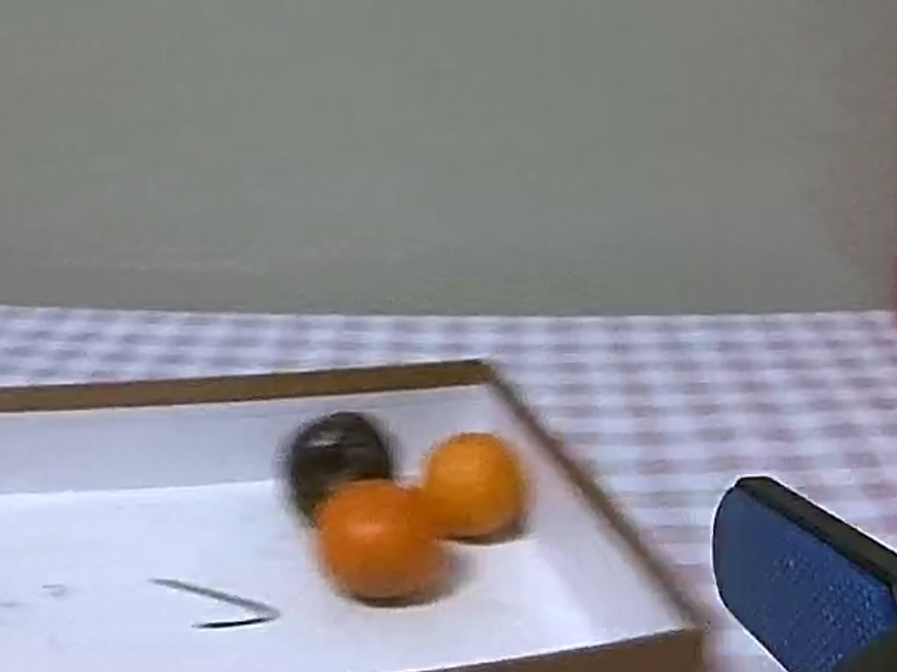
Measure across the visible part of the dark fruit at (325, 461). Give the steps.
True size ≈ 4.0 cm
Endpoints: (285, 483), (384, 431)
Size in the image = √((384 - 285)² + (483 - 431)²) = 112 px
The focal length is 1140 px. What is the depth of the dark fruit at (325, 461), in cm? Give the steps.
Depth = focal length × true size / size in the image = 1140 × 4.0 / 112 = 40.7 cm
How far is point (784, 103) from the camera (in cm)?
66.1
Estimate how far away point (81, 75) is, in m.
0.72
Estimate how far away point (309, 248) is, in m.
0.72
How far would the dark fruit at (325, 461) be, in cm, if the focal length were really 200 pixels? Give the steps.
Depth = focal length × true size / size in the image = 200 × 4.0 / 112 = 7.1 cm
